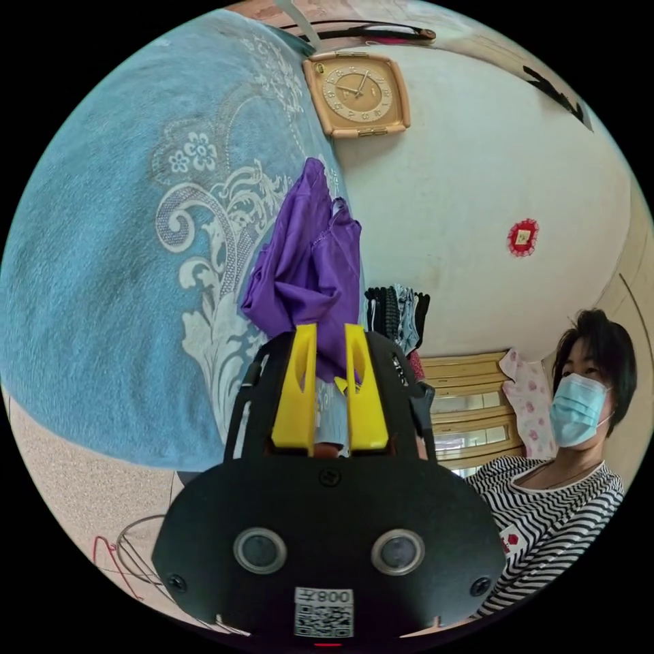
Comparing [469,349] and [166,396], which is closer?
[166,396]

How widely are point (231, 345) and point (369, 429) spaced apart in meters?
0.13

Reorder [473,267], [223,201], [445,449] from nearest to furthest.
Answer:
[223,201]
[473,267]
[445,449]

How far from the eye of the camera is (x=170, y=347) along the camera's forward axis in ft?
0.30

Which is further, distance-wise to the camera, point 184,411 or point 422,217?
point 422,217

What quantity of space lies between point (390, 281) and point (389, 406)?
51.93 inches

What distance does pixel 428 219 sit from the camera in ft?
2.83

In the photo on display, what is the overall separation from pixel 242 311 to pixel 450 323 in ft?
6.08

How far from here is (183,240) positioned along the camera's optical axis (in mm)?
101

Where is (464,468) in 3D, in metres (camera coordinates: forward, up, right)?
(1.346, -1.373, 1.373)

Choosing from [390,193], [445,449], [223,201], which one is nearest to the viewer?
[223,201]

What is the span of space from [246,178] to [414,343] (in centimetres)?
105.6

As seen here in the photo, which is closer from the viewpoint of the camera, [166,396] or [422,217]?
[166,396]

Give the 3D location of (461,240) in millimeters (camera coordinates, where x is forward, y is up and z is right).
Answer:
(919, 553, 801)

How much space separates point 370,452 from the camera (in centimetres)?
6.1

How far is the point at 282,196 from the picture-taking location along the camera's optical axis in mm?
242

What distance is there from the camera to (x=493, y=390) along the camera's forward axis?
1.61m

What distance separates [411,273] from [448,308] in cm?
53.9

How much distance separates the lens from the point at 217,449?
0.12 meters

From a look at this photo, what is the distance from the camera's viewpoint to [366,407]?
2.88 inches

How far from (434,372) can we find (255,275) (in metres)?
2.24

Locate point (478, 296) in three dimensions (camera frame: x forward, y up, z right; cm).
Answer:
(124.6, 29.1, 119.7)

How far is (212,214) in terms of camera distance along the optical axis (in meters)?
0.12
